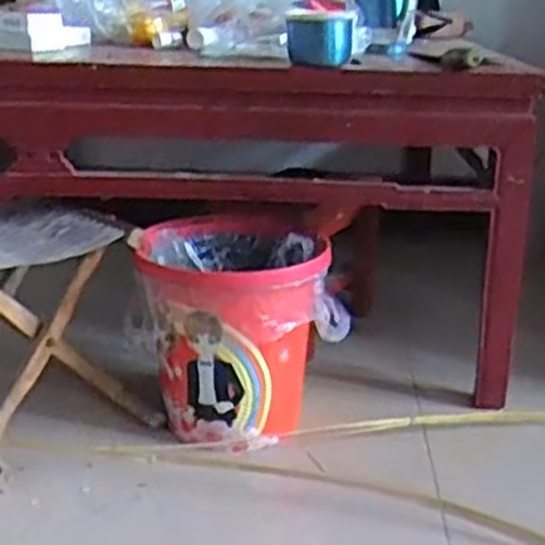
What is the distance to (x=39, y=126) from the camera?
129.2 cm

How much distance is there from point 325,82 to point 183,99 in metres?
0.224

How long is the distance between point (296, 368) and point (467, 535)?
0.342m

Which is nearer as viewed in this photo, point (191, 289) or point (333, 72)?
point (191, 289)

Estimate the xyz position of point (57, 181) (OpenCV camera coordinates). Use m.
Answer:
(-0.324, -0.137, 1.313)

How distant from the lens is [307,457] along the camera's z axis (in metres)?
1.218

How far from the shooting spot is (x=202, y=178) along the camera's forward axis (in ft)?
4.428

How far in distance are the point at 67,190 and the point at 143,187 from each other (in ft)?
0.382

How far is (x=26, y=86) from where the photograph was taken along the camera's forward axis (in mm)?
1285

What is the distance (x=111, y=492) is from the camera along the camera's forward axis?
108.2 centimetres

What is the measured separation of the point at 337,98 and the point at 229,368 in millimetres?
438

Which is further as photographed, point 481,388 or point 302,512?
point 481,388

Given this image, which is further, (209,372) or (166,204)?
(166,204)

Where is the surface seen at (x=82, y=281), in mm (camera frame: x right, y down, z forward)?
(-276, 14, 1268)

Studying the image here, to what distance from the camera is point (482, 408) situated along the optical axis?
1309mm

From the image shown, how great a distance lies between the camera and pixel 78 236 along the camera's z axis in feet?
4.012

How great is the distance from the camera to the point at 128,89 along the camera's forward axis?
1315 mm

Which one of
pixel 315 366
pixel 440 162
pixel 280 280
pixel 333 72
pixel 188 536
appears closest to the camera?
pixel 188 536

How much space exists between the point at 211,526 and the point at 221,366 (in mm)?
239

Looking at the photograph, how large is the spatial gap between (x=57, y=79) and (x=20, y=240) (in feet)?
0.802

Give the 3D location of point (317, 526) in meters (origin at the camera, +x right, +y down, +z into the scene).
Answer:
(0.052, 0.297, 1.012)

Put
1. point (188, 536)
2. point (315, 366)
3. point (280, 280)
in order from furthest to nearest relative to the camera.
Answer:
point (315, 366) > point (280, 280) > point (188, 536)

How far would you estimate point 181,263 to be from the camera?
47.62 inches
